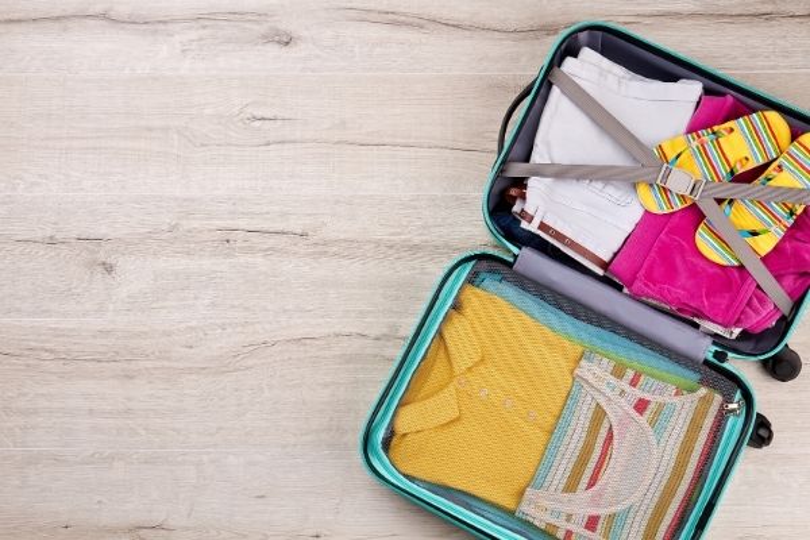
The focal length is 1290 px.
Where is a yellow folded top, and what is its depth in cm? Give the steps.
Pixel: (483, 401)
Edges: (448, 485), (521, 312)
Size in pixels = sqrt((521 - 448)^2 + (485 - 312)^2) = 188 px
Actual size: about 28.1 cm
Distance = focal length * actual size / size in pixels = 1290 * 28.1 / 188 = 192.8 cm
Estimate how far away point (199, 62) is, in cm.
215.5
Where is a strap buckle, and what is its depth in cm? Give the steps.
Pixel: (681, 181)
Edges: (659, 173), (702, 191)
Size in pixels = sqrt((702 - 659)^2 + (191 - 173)^2) = 47 px
Actual size: about 6.8 cm
Distance = focal length * actual size / size in pixels = 1290 * 6.8 / 47 = 186.6 cm
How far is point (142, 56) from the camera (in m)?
2.158
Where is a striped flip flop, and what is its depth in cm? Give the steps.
Pixel: (717, 155)
Edges: (637, 193), (786, 122)
Size in pixels = sqrt((786 - 637)^2 + (193 - 122)^2) = 165 px
Actual size: about 24.1 cm
Distance = focal length * actual size / size in pixels = 1290 * 24.1 / 165 = 188.4 cm
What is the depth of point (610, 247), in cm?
193.7
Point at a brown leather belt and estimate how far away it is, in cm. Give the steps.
Pixel: (564, 240)
Edges: (517, 213), (606, 267)
Size in pixels = sqrt((606 - 517)^2 + (267 - 213)^2) = 104 px
Actual size: about 15.8 cm
Distance = focal length * actual size / size in pixels = 1290 * 15.8 / 104 = 196.0 cm
